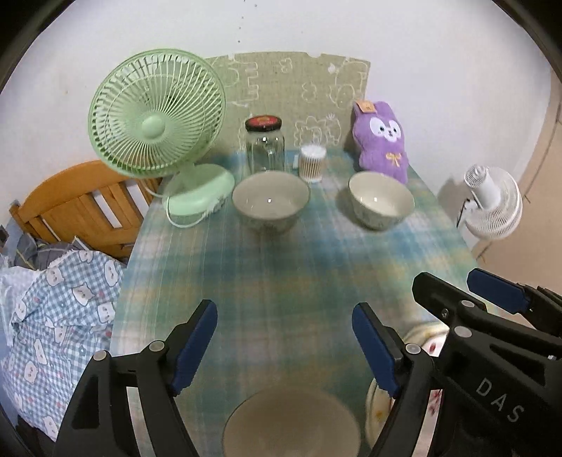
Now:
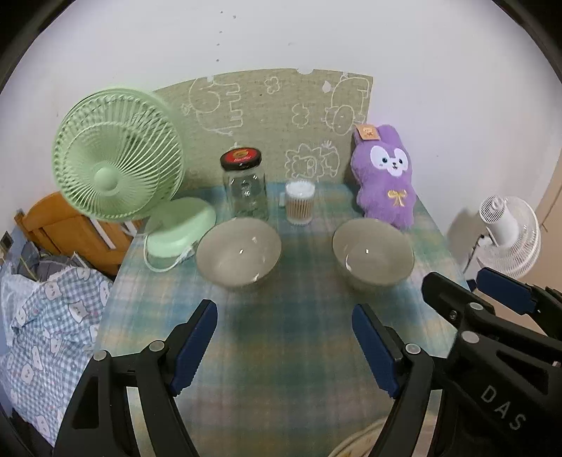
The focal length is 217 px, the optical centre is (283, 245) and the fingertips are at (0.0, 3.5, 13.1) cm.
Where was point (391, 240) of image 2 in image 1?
[395, 189]
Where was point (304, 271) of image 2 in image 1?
[323, 217]
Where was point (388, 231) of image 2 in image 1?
[392, 182]
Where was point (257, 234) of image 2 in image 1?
[283, 184]
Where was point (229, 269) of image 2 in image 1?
[263, 210]
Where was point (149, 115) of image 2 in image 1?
[196, 70]
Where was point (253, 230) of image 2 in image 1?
[279, 181]
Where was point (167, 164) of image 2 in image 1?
[211, 112]
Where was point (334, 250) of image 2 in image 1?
[352, 193]
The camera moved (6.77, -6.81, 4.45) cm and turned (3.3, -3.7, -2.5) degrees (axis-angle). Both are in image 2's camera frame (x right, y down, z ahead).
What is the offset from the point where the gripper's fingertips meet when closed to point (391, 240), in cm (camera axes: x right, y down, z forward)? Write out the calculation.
Match in image 1: (395, 189)
Lens distortion: too large to triangulate
Estimated depth ≈ 31.4 cm
Right of the camera ≈ 17.1 cm
Down from the camera ≈ -0.8 cm
From the fingertips = (right, down, depth) - fingertips = (17.1, -0.8, 31.4) - (0.0, 3.5, 13.1) = (17.1, -4.3, 18.3) cm
Between the fingers? no
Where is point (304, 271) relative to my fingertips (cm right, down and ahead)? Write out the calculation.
Match in image 1: (323, 217)
Lens distortion: small
Corrected for the turn = (323, 217) rotated by (-3.3, 3.7, 2.5) degrees = (338, 231)
Disparity in y = 231 - 271 = -40 px
Pixels from centre = 231 - 245 = -14 px
Depth = (focal length · move down - pixels from centre · move ahead) / disparity = (217 · (-6.81) - (-14) · 4.45) / (-40) = (-1477.77 - (-62.3)) / (-40) = -1415.47 / (-40) = 35.4 cm
Right of the camera = (x - centre x) · depth / focal length = (304 - 283) · 35.4 / 217 = 3.4 cm
Down from the camera = (y - centre y) · depth / focal length = (271 - 245) · 35.4 / 217 = 4.2 cm
From the fingertips = (right, down, depth) - fingertips = (3.4, 4.2, 35.4) - (0.0, 3.5, 13.1) = (3.4, 0.7, 22.3) cm
Between the fingers? no
